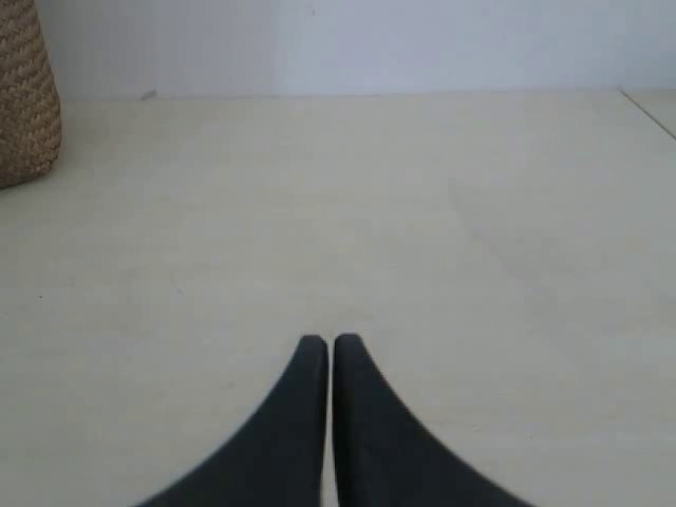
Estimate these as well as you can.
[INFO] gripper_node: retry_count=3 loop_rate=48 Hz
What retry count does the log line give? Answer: The log line gives a retry count of 3.
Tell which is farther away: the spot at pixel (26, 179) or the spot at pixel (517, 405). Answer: the spot at pixel (26, 179)
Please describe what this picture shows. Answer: A dark two-fingered gripper points out over a mostly empty pale surface, with part of a brown woven object at the left edge and a light wall behind.
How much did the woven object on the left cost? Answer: The photo can't tell us what it cost.
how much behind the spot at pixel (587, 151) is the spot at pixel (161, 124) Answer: 8.8 centimetres
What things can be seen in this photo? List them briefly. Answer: Woven basket, pale flat surface, light wall, dark gripper fingers
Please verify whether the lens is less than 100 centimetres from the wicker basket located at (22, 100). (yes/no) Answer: yes
